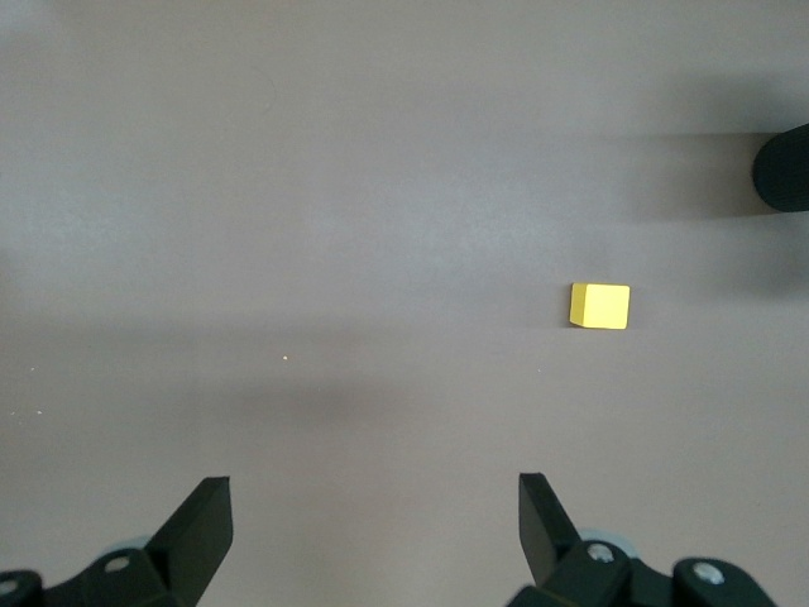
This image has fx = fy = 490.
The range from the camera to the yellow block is 22 inches.
